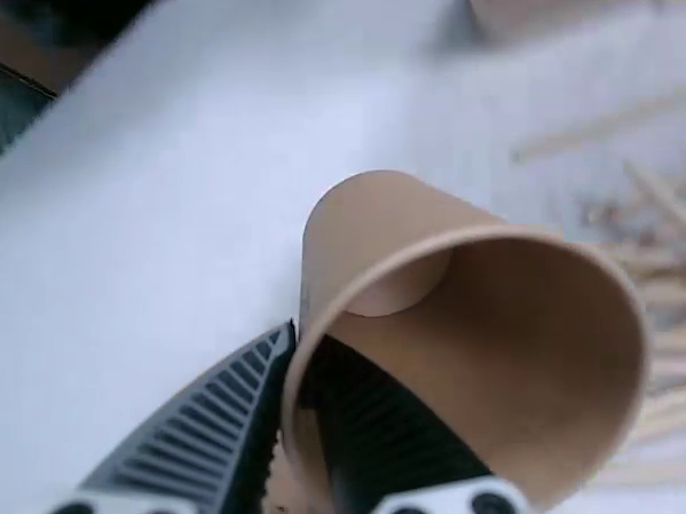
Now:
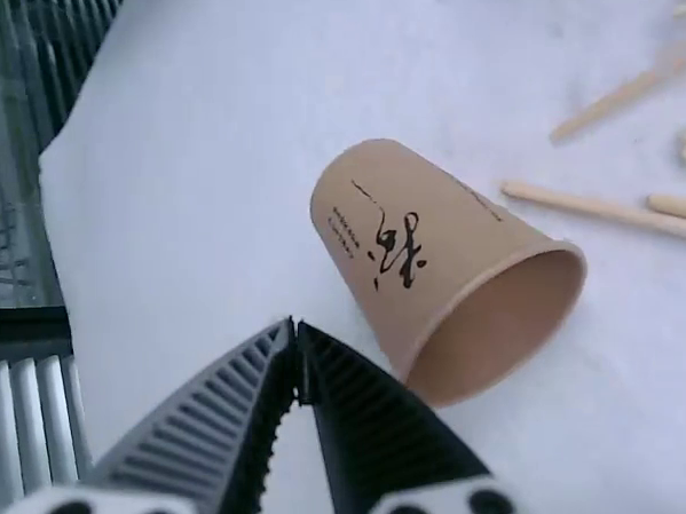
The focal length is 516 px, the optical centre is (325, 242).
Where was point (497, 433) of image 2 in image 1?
out of view
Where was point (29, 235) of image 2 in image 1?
out of view
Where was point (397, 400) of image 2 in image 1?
on the gripper
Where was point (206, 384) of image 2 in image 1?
on the gripper
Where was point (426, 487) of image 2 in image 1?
on the gripper
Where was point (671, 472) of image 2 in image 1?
out of view
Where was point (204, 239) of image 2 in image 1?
[36, 437]
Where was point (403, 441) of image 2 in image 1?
on the gripper
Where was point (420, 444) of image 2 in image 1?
on the gripper
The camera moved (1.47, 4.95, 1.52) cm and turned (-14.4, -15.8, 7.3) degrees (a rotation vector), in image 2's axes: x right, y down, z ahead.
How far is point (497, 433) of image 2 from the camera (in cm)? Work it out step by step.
Same point in image 1: out of view, so can't triangulate
Estimated depth ≈ 20.8 cm
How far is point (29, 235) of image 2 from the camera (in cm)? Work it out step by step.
Same point in image 1: out of view, so can't triangulate
Estimated depth ≈ 58.3 cm
